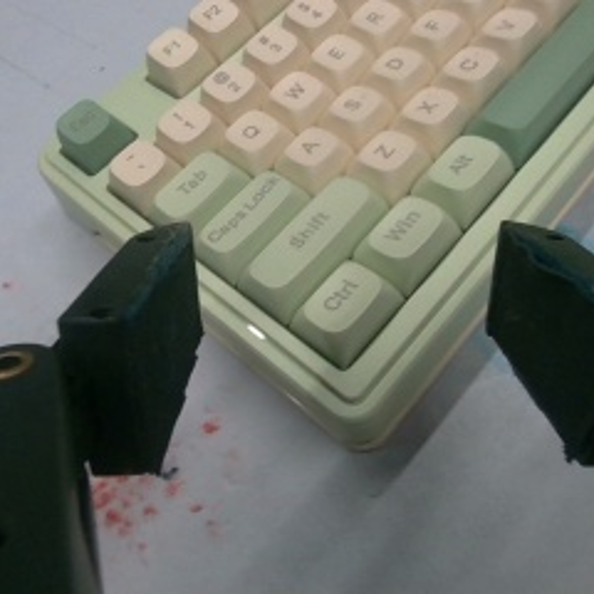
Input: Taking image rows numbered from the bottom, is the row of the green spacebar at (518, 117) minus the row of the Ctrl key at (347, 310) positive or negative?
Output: Positive
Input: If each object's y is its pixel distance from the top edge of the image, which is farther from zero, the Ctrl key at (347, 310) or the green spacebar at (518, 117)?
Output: The Ctrl key
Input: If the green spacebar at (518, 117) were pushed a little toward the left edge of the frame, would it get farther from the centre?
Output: No
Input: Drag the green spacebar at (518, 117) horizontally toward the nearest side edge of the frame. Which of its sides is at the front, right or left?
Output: Right
